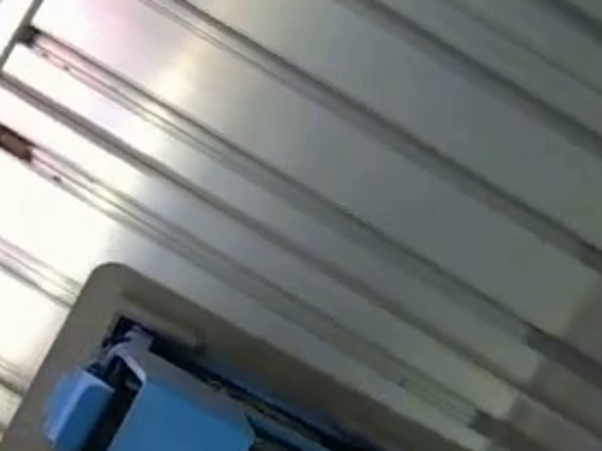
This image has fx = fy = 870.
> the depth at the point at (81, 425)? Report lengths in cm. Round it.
17 cm.
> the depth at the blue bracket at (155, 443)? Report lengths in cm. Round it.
18 cm.
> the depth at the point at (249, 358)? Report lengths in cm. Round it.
34 cm.
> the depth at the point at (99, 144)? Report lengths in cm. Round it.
34 cm.
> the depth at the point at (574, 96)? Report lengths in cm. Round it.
37 cm.
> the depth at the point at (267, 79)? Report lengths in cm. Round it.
35 cm.
